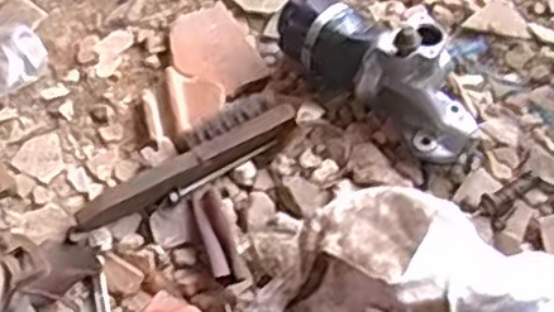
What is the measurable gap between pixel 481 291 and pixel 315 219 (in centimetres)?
15.6

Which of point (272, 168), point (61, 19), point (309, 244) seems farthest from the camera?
point (61, 19)

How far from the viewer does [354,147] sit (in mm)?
805

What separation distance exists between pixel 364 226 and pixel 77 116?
33.3cm

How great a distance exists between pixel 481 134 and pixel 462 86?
2.63 inches

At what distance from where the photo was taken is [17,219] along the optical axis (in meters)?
0.768

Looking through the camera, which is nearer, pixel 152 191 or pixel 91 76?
pixel 152 191

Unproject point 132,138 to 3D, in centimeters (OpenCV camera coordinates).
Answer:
(-14.9, -1.8, 82.0)

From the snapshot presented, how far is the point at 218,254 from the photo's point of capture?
2.380 feet

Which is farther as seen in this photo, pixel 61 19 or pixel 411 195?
pixel 61 19

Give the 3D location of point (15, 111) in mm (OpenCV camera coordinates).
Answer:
(-268, -45, 824)

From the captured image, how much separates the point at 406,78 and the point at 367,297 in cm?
22.7

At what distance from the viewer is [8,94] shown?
2.702 feet

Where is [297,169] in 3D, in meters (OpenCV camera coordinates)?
(0.021, 0.014, 0.799)

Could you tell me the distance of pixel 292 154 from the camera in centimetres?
81.2

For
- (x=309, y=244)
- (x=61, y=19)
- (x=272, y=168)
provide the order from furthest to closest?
(x=61, y=19)
(x=272, y=168)
(x=309, y=244)

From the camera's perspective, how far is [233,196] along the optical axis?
78.9 centimetres

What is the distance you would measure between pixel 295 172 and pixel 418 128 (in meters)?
0.132

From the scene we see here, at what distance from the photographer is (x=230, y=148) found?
0.784 meters

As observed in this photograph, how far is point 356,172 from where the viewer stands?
0.788 metres

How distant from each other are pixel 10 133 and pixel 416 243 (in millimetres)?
424

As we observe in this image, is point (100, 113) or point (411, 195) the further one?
point (100, 113)

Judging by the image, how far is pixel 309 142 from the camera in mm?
820
